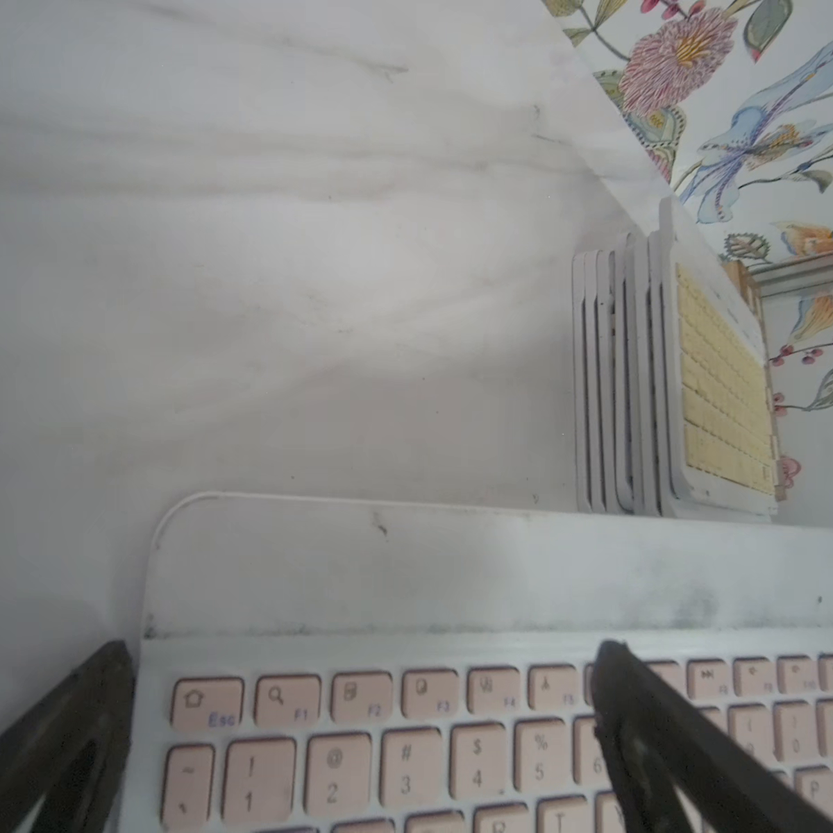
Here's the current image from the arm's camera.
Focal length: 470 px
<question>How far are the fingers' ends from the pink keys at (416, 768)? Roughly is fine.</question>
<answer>Approximately 42 millimetres</answer>
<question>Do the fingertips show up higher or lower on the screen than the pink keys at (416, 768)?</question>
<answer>Higher</answer>
